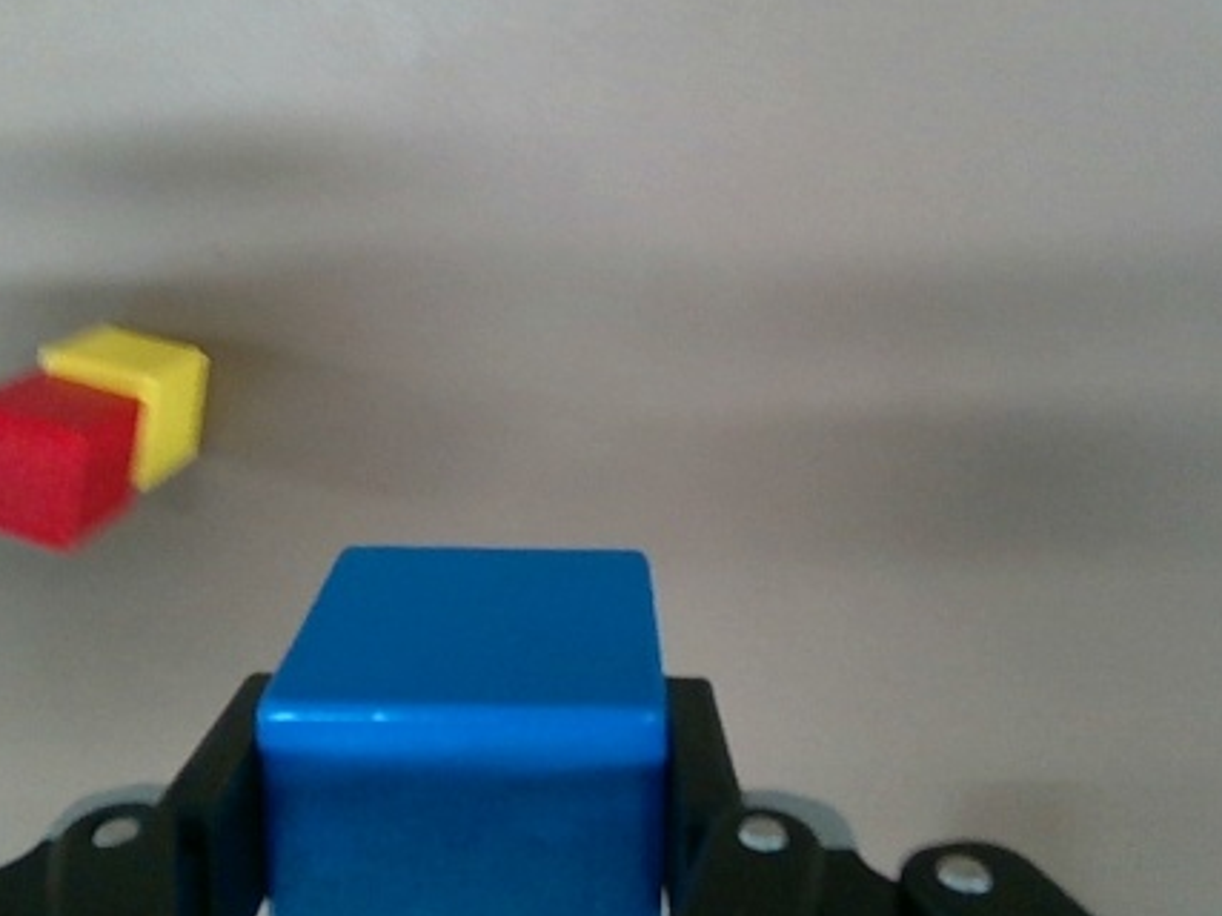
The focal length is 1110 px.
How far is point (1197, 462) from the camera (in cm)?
44.3
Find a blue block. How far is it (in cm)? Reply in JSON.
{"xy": [465, 777], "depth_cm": 12.8}
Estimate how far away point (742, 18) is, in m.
0.430
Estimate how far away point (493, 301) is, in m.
0.466
